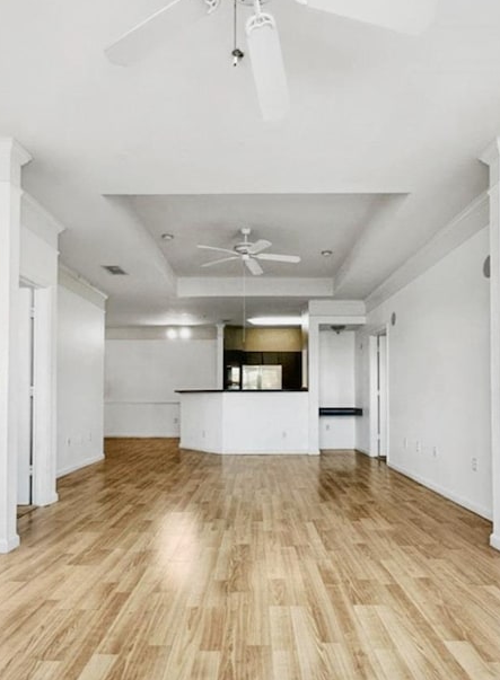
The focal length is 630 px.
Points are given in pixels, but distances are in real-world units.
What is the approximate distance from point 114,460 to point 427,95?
700 centimetres

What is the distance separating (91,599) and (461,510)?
3.30 meters

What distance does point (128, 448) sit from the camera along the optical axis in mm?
10920

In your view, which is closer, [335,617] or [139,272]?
[335,617]

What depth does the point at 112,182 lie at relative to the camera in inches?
178

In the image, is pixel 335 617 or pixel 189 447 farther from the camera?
pixel 189 447

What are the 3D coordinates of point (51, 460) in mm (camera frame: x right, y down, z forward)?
(-1728, 1050, 5427)

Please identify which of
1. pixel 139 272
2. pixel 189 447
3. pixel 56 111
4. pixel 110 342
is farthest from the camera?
pixel 110 342

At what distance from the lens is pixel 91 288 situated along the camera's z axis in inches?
328

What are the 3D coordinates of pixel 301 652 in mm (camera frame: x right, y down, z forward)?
(188, 1138, 2304)

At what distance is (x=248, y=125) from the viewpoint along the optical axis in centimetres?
365

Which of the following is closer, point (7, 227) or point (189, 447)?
point (7, 227)

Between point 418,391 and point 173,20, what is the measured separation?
5411 millimetres

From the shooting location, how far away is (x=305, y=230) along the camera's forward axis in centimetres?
673

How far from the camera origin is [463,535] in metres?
4.23

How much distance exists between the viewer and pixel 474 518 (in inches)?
189

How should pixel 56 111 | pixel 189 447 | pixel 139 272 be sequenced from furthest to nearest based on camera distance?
pixel 189 447
pixel 139 272
pixel 56 111

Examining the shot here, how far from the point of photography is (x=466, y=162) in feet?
13.9

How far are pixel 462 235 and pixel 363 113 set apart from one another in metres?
2.23

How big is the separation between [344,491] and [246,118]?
3853 mm

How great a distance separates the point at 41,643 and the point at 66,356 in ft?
16.3

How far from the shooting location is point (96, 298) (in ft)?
28.4

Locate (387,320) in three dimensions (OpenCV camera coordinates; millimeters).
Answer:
(1769, -246, 8213)
